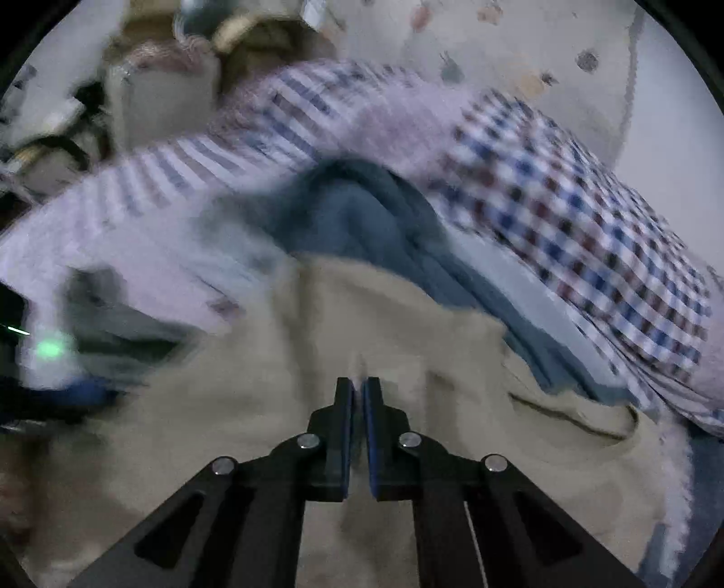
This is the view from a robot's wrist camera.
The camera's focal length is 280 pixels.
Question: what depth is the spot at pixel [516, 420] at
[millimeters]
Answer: 183 millimeters.

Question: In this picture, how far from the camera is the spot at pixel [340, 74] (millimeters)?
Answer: 449 millimeters.

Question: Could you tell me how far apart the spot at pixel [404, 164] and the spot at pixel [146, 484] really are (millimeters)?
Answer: 508 millimeters.

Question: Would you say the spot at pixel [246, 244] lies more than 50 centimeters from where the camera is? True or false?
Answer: False.

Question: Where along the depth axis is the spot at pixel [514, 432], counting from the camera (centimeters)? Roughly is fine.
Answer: 18 centimeters.

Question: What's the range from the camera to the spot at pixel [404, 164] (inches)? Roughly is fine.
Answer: 16 inches.

